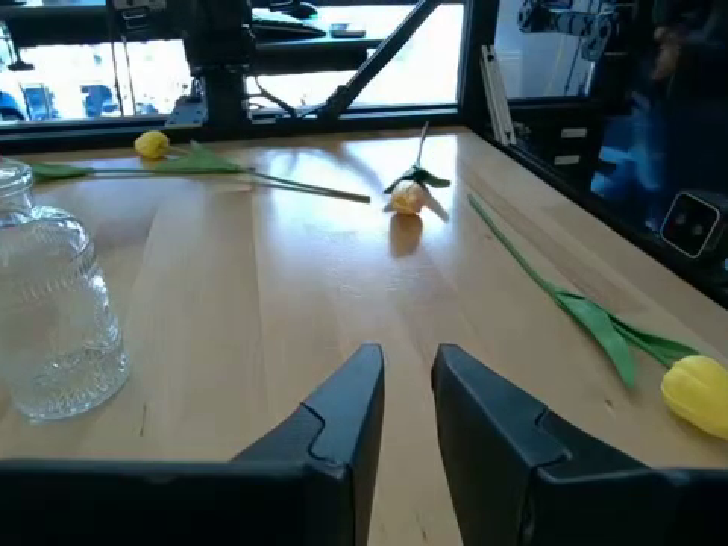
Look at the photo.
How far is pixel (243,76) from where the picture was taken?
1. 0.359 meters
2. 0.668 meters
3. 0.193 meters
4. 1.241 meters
2. 0.668 meters
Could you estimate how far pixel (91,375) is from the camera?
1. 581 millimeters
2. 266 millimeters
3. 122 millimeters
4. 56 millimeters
2. 266 millimeters
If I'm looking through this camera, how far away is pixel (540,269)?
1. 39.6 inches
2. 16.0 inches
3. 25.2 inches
2. 16.0 inches
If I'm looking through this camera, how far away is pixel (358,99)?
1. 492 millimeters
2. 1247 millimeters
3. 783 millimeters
3. 783 millimeters
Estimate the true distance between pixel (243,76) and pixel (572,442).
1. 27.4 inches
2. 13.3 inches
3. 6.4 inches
1. 27.4 inches
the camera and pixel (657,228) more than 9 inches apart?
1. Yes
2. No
1. Yes
